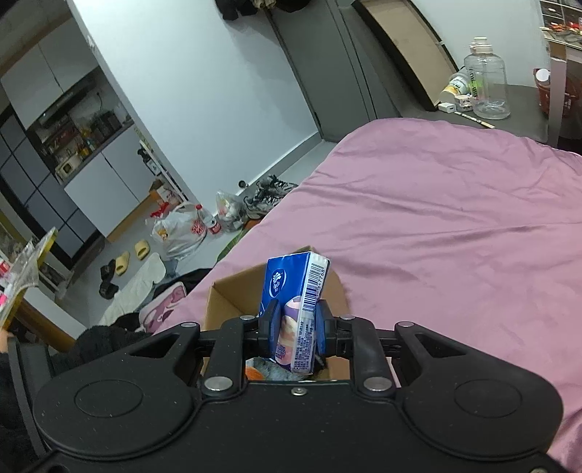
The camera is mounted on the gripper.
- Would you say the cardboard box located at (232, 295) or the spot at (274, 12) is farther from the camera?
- The spot at (274, 12).
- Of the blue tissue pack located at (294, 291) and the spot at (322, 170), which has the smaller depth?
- The blue tissue pack located at (294, 291).
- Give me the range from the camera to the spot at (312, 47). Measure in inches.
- ~45.3 inches.
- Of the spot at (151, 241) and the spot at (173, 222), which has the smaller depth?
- The spot at (173, 222).
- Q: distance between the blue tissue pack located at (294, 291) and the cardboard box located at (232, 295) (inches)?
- ~9.5 inches.
